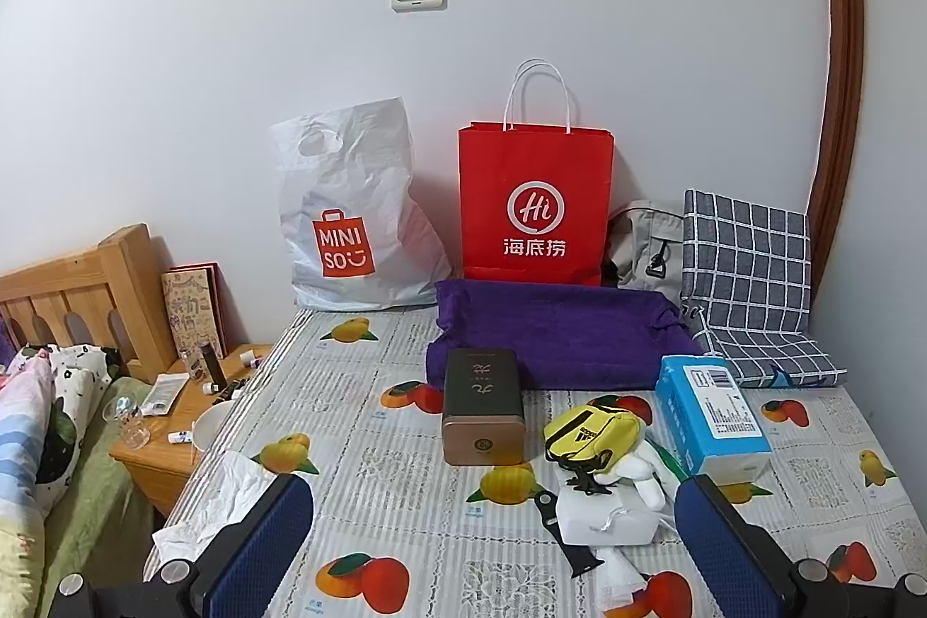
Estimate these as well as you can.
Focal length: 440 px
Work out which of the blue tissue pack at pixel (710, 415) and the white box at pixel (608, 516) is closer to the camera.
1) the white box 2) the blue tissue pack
1) the white box
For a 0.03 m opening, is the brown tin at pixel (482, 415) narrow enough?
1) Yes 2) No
2) No
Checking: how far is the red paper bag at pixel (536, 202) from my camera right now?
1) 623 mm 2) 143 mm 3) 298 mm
1) 623 mm
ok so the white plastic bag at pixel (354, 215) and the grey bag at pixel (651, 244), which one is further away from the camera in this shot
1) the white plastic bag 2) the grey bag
2) the grey bag
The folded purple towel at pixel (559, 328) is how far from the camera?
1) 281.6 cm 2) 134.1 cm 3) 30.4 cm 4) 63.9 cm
4) 63.9 cm
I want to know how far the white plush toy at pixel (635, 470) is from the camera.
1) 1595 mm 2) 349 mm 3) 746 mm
2) 349 mm
